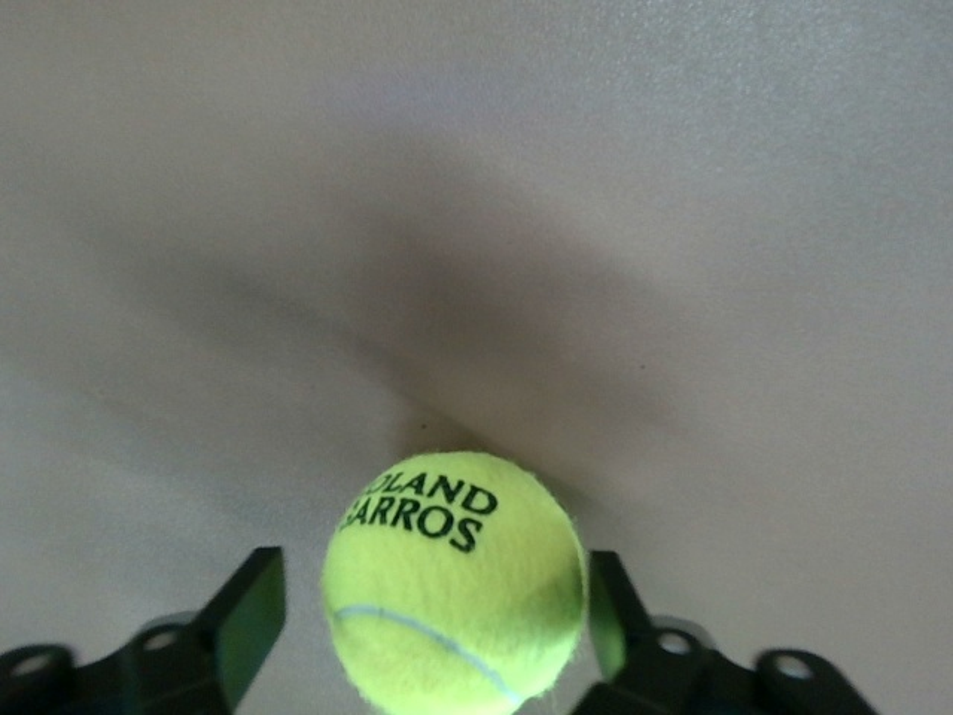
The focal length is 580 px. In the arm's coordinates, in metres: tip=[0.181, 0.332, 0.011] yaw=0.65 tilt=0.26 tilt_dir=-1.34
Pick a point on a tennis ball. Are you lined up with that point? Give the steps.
Tennis ball: at (454, 580)
Where the gripper would land: (442, 569)
Offset right in the picture ≈ 0.009 m
Offset up in the picture ≈ 0.027 m
Picture right, in the arm's axes = (cos(yaw), sin(yaw)) = (cos(0.65), sin(0.65)) = (0.796, 0.605)
Picture up, in the arm's axes = (-sin(yaw), cos(yaw)) = (-0.605, 0.796)
Move = offset right × picture right + offset up × picture up = 0.009 × (0.796, 0.605) + 0.027 × (-0.605, 0.796) = (-0.009, 0.027) m
New position = tip + move = (0.181, 0.332) + (-0.009, 0.027) = (0.172, 0.359) m
Length of the move = √((-0.009)² + 0.027²) = 0.028 m
Lined up (within 0.02 m)? 0.028 ≥ 0.02, so no
